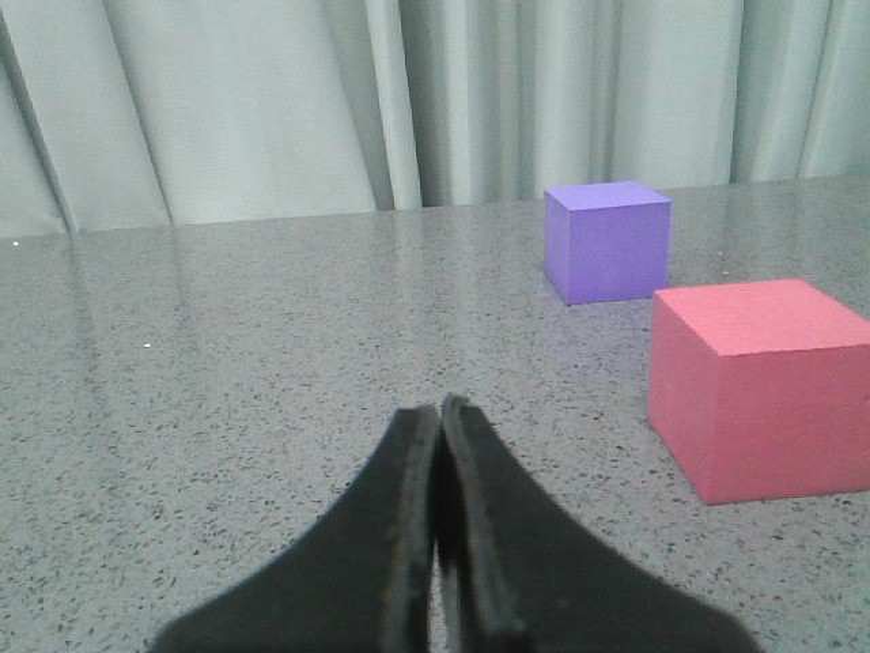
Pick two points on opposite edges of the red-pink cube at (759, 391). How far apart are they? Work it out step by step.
Actual size ≈ 8.2 cm
Opposite edges: (759, 282), (759, 499)
Size in the image = 499 - 282 = 217 px
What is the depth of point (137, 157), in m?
0.621
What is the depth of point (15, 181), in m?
0.615
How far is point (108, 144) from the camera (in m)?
0.610
